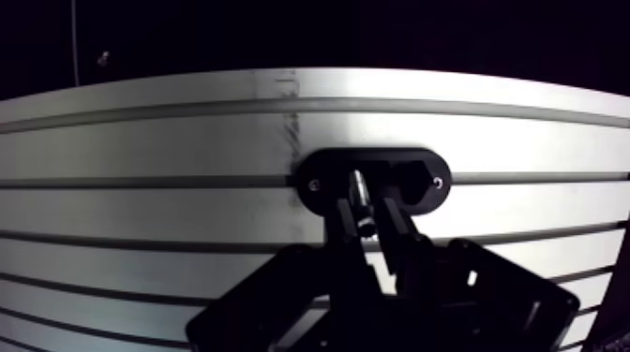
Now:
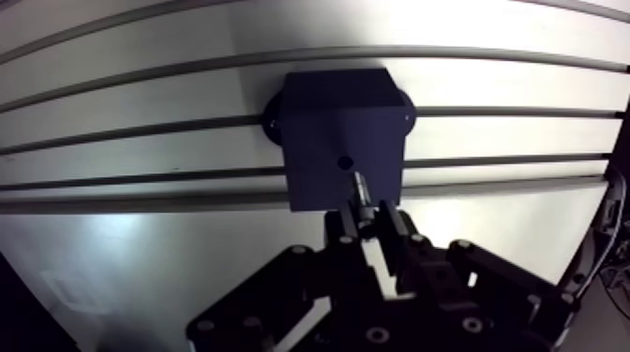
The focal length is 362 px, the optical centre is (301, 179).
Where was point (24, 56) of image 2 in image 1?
[42, 288]
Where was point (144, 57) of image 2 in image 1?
[162, 332]
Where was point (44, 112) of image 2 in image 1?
[62, 336]
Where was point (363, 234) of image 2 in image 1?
on the gripper
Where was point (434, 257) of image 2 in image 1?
on the gripper
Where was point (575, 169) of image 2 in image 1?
out of view
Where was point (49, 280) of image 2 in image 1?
out of view
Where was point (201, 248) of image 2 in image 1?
out of view
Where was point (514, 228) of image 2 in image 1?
out of view
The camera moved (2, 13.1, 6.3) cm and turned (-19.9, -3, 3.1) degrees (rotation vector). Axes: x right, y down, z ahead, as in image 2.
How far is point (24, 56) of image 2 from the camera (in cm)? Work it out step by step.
Match in image 1: (42, 288)
Lens distortion: too large to triangulate
Estimated depth ≈ 24.2 cm
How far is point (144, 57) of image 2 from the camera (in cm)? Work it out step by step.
Match in image 1: (162, 332)
Lens distortion: too large to triangulate
Estimated depth ≈ 24.9 cm
